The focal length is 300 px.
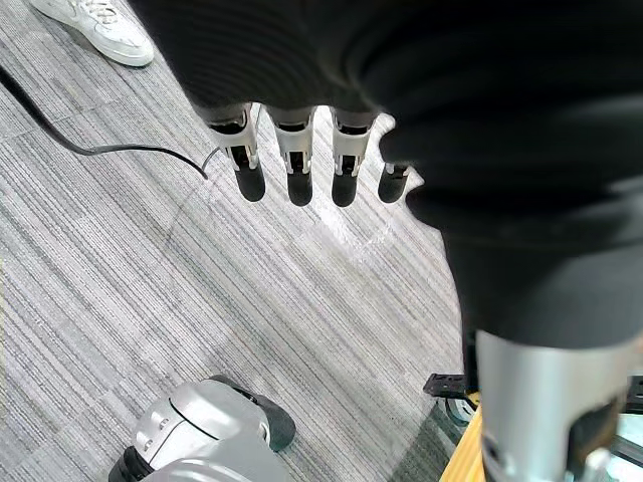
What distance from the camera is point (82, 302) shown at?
0.50 metres

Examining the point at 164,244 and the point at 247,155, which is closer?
the point at 247,155

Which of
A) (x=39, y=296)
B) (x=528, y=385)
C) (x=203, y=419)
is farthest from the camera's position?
(x=39, y=296)

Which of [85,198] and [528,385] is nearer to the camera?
[528,385]

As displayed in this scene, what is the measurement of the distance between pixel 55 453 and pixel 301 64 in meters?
0.64

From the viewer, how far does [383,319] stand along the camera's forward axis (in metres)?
0.67

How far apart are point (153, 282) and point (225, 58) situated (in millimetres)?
557

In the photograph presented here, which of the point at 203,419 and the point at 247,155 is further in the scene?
the point at 203,419

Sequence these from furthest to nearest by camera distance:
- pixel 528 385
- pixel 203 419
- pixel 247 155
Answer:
pixel 203 419, pixel 247 155, pixel 528 385

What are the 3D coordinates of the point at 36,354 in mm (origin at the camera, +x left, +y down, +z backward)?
(451, 162, -461)

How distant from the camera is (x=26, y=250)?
48.7 cm

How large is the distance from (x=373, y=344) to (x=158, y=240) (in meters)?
0.47

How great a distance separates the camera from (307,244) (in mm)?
656

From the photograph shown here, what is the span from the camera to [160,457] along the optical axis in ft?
0.81

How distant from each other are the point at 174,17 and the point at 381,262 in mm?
677

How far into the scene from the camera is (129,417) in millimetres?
479

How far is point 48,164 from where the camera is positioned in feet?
1.73

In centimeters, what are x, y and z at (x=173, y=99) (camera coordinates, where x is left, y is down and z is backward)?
(33.4, -32.1, -64.6)

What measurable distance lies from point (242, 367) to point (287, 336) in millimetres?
96

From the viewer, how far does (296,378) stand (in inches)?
22.39

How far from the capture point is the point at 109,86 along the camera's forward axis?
1.968ft

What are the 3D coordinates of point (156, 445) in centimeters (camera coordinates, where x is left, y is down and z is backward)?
(14.4, 16.2, -25.0)

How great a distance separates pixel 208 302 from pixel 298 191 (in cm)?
43.9
